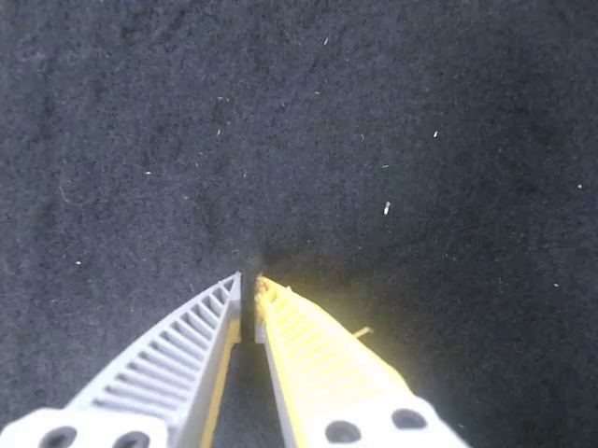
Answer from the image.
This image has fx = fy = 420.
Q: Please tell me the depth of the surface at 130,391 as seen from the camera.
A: 3.1 in from the camera.
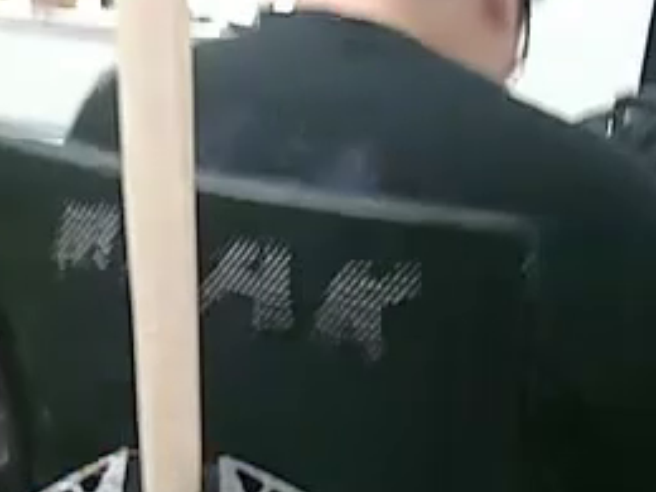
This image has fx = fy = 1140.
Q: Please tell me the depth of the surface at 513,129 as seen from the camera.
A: 25.7 in from the camera.
